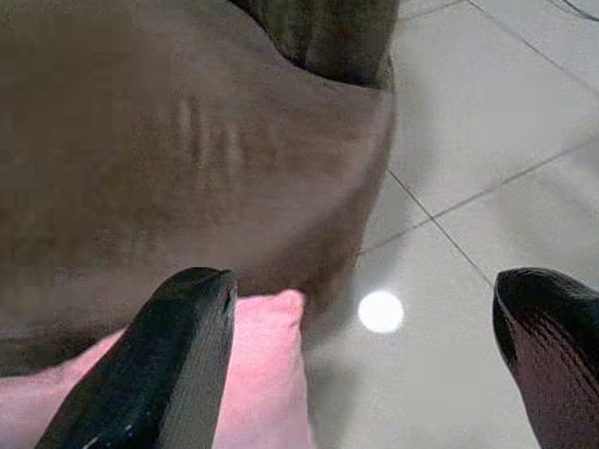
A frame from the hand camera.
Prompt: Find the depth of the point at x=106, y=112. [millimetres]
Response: roughly 476 mm

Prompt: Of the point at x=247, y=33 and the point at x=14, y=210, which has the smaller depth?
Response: the point at x=14, y=210

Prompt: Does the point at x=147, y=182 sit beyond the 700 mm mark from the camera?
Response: no

